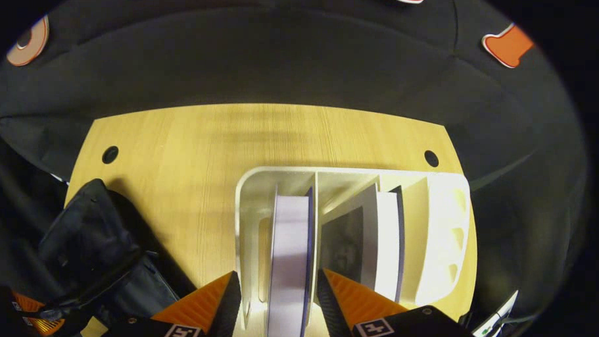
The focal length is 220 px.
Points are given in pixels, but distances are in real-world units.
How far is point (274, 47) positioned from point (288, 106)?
21.9 cm

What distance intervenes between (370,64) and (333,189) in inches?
10.23

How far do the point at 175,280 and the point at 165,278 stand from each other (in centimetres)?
2.6

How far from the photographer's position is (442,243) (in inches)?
9.58

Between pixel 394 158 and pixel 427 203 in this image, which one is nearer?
pixel 427 203

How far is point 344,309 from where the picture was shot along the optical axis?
3.35 inches

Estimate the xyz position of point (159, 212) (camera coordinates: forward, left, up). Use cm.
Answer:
(33.2, 27.0, -9.2)

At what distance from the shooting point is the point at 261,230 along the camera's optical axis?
35.3 cm

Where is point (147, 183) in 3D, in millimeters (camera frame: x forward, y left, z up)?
(350, 311, -28)

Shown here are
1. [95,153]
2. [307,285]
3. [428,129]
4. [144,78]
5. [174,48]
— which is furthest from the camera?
[428,129]

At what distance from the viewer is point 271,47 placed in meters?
0.28

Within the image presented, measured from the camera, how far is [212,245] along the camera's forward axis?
331 millimetres

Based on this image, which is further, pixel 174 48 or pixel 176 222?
pixel 176 222

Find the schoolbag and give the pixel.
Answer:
(92, 253)

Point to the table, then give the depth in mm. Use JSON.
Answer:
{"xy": [177, 161], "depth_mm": 382}

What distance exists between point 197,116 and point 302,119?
245 millimetres

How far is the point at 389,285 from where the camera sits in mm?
143

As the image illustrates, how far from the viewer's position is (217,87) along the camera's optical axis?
383 mm

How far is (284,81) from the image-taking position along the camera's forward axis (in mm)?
387
